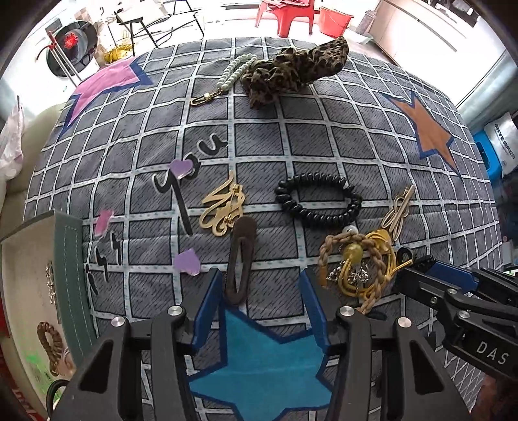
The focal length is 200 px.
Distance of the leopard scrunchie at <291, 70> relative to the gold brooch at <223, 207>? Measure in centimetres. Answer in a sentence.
The vector from the gold brooch at <223, 207> to the leopard scrunchie at <291, 70> has a length of 12.2 cm.
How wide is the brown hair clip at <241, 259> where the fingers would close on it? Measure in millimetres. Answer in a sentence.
The width across the brown hair clip at <241, 259> works out to 15 mm.
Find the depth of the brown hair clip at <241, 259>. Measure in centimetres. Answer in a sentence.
In this image, the depth of the brown hair clip at <241, 259> is roughly 12.9 cm.
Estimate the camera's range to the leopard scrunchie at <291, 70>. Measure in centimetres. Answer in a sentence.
The distance between the lens and the leopard scrunchie at <291, 70> is 12.4 cm.
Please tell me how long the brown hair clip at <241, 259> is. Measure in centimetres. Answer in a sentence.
Lengthwise, the brown hair clip at <241, 259> comes in at around 6.1 cm.
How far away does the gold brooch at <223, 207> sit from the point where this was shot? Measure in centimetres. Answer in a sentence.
From the viewpoint of this photo, the gold brooch at <223, 207> is 13.7 cm away.
